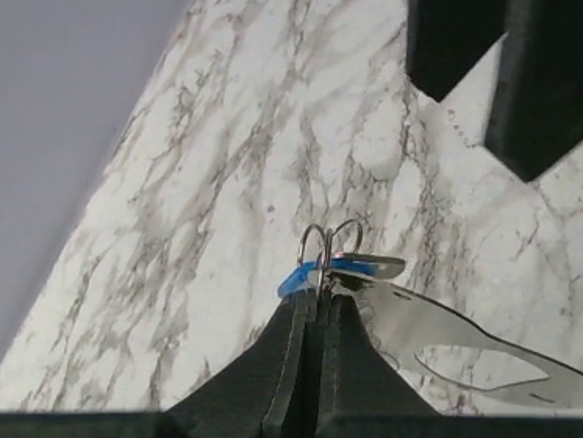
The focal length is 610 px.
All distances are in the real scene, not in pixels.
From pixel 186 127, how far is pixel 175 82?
90mm

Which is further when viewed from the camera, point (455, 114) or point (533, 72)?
point (455, 114)

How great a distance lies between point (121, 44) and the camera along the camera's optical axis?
2.459 ft

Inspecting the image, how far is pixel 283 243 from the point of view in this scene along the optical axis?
0.49 metres

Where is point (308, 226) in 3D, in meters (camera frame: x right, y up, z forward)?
(0.014, -0.006, 0.479)

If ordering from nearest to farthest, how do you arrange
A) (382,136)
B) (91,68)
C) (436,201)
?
1. (436,201)
2. (382,136)
3. (91,68)

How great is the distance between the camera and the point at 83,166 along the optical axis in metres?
0.72

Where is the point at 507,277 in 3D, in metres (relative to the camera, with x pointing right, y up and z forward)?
(0.130, -0.035, 0.359)

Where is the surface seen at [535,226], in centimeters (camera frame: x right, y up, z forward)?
(15.0, -0.4, 36.4)

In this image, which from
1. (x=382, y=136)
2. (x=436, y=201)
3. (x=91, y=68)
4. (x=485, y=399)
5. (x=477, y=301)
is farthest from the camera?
(x=91, y=68)

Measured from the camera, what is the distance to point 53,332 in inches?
24.56

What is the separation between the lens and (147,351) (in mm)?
525

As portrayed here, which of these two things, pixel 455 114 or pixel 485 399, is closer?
pixel 485 399

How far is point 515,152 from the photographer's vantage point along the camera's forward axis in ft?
0.38

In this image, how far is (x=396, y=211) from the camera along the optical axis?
0.43m

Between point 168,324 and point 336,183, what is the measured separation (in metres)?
0.19

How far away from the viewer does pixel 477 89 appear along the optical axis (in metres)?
0.44

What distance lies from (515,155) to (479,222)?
0.933ft

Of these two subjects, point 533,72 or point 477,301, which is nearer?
point 533,72

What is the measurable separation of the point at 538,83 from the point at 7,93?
2.139 feet

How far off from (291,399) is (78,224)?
651 millimetres

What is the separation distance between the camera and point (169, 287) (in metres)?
0.55

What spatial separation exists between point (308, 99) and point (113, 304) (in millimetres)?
262
